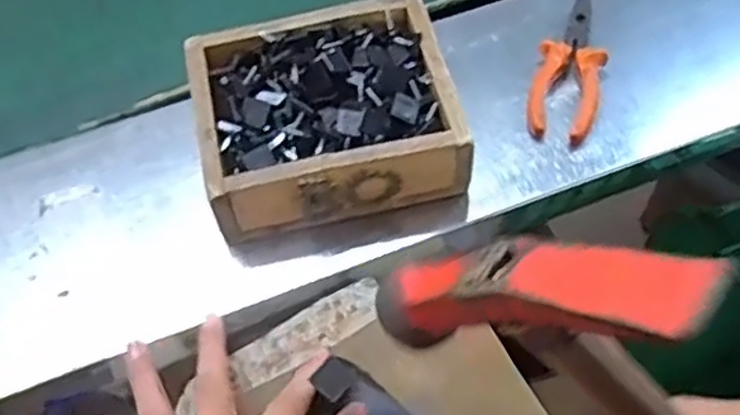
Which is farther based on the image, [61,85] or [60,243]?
[61,85]

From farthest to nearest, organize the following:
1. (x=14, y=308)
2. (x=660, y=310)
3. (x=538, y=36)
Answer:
(x=538, y=36) → (x=14, y=308) → (x=660, y=310)

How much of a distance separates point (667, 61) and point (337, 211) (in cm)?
30.0

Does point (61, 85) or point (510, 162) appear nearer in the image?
point (510, 162)

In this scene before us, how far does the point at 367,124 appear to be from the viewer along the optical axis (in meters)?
0.517

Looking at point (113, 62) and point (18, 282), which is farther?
point (113, 62)

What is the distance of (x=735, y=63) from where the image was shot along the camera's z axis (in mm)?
616

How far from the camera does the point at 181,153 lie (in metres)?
0.578

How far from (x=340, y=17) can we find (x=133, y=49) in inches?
8.67

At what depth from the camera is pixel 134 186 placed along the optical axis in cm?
56.4

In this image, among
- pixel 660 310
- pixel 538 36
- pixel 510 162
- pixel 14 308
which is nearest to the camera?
pixel 660 310

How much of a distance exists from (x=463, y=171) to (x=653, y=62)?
8.12 inches

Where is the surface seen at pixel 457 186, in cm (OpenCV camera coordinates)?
(6.2, -1.5, 53.6)

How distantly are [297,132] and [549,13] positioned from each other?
10.10 inches

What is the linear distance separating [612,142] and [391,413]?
0.918 feet

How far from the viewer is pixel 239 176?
48.9 cm

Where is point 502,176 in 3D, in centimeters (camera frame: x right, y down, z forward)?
(10.0, -2.3, 56.8)

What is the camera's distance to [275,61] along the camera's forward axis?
54.2 cm

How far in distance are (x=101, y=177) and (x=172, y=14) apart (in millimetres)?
202

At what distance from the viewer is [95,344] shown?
0.502m

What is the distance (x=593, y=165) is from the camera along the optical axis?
0.559m

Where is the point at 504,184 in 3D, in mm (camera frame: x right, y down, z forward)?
(101, -17, 565)

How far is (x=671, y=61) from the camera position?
0.611 m
